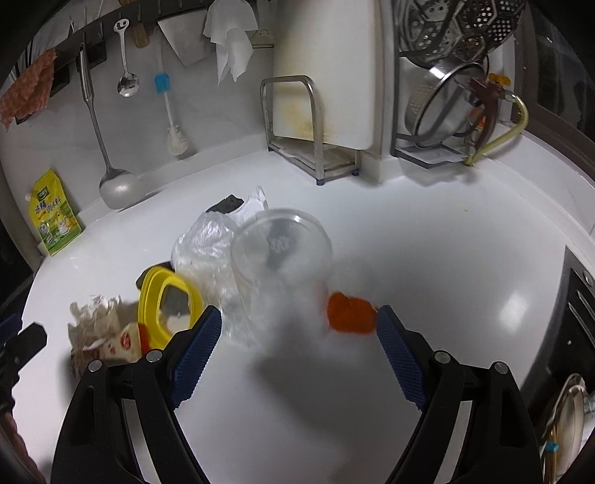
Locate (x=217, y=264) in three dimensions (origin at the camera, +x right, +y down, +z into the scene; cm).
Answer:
(-6.5, 0.9, 17.4)

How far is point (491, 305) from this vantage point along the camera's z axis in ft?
0.54

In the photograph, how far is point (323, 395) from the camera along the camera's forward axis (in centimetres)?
13.8

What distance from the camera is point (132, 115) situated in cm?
29.3

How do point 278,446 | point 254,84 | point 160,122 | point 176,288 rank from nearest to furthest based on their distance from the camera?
point 278,446 → point 176,288 → point 160,122 → point 254,84

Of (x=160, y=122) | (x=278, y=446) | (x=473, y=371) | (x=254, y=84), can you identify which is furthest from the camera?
(x=254, y=84)

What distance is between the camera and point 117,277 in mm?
234

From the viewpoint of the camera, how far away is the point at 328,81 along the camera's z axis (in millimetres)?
229

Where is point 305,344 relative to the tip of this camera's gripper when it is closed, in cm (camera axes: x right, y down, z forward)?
(0.4, 3.4, 3.9)

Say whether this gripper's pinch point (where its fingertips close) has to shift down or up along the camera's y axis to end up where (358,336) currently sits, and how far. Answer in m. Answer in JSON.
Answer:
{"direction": "down", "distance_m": 0.029}

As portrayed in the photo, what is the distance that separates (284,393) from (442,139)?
1.470ft

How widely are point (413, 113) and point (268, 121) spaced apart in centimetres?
30.5

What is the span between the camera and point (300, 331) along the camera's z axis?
0.18 meters

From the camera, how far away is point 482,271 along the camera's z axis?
197 mm

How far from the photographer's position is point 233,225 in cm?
17.3

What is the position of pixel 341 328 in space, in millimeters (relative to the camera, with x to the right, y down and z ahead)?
(34, 58, 169)

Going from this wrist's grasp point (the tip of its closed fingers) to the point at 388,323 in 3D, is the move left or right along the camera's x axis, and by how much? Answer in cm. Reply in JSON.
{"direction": "right", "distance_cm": 4.0}

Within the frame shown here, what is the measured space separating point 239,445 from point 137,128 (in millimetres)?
513

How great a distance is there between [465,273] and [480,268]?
0.096ft

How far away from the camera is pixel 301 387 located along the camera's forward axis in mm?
144

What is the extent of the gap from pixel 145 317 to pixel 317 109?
31.0 centimetres

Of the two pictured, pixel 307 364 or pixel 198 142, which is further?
pixel 198 142

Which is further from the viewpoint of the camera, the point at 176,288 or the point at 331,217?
the point at 331,217

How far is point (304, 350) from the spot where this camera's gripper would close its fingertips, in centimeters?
5.2

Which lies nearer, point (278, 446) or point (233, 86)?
point (278, 446)

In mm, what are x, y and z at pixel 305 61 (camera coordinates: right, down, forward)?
(10, -285, 250)

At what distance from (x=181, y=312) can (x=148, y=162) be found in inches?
14.44
